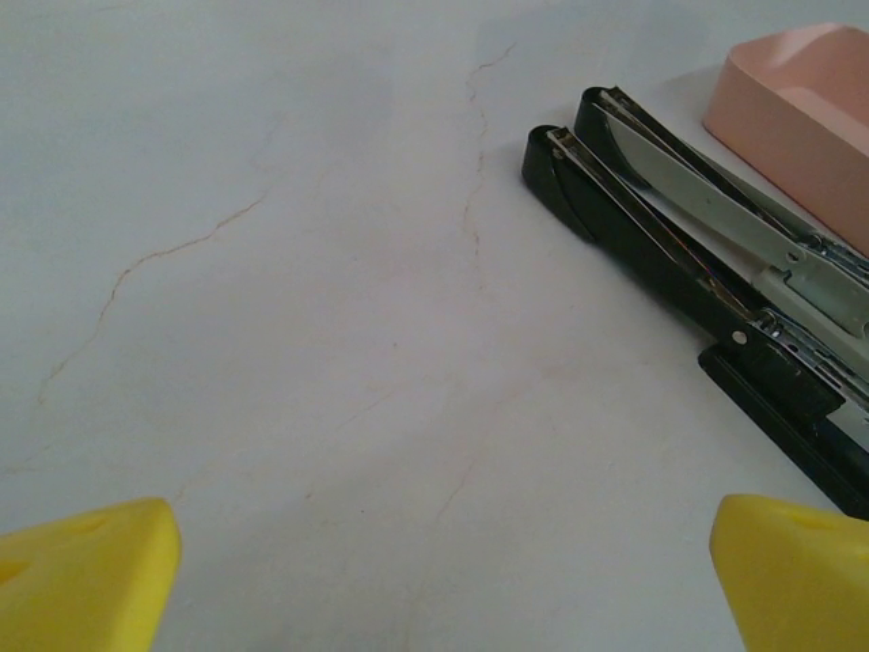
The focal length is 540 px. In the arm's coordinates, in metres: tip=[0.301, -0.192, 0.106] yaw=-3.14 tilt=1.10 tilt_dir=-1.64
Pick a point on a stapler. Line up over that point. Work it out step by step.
Stapler: at (653, 231)
Going straight down, the gripper lands at: (408, 613)
Gap right in the image ≈ 0.105 m
Gap up in the image ≈ 0.150 m
Image right, in the arm's axes = (cos(yaw), sin(yaw)) = (cos(-3.14), sin(-3.14)) = (-1.000, -0.002)
Image up, in the arm's axes = (-sin(yaw), cos(yaw)) = (0.002, -1.000)
Move = gap right × image right + gap up × image up = 0.105 × (-1.000, -0.002) + 0.150 × (0.002, -1.000) = (-0.105, -0.150) m
New position = tip + move = (0.301, -0.192) + (-0.105, -0.150) = (0.196, -0.342) m
Length of the move = √((-0.105)² + (-0.150)²) = 0.183 m
Lined up before the move (within 0.02 m)? 0.183 ≥ 0.02, so no
